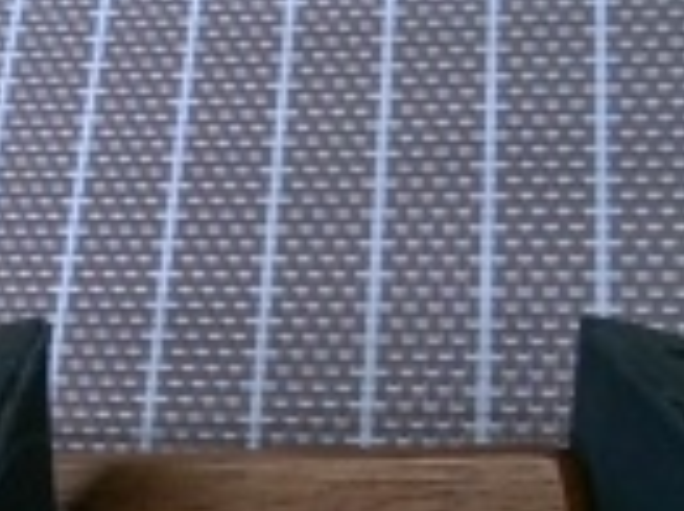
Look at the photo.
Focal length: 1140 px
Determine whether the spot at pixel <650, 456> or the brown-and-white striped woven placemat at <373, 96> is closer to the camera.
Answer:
the spot at pixel <650, 456>
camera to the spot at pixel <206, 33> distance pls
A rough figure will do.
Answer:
15 centimeters
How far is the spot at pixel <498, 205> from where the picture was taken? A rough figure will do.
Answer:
14 centimeters
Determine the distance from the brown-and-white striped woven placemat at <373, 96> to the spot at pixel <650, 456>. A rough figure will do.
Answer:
7 centimeters
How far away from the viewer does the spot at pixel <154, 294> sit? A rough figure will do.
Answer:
14 centimeters
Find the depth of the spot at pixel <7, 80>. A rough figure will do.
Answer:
15 centimeters
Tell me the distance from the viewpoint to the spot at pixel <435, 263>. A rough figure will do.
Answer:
13 centimeters
